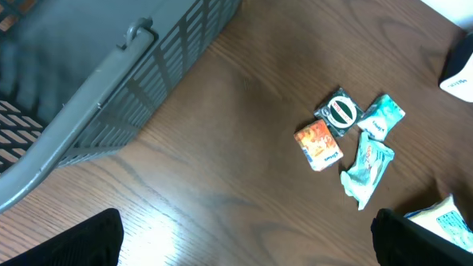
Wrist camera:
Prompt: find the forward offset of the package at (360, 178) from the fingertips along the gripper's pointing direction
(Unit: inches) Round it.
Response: ~11 inches

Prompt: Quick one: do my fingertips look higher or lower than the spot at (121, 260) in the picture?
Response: higher

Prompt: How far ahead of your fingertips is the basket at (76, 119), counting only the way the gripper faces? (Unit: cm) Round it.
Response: ~6 centimetres

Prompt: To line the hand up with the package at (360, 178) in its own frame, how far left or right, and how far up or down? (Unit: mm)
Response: 198 millimetres right, 193 millimetres down

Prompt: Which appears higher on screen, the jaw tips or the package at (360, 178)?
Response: the package at (360, 178)

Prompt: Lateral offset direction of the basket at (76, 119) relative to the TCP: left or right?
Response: left

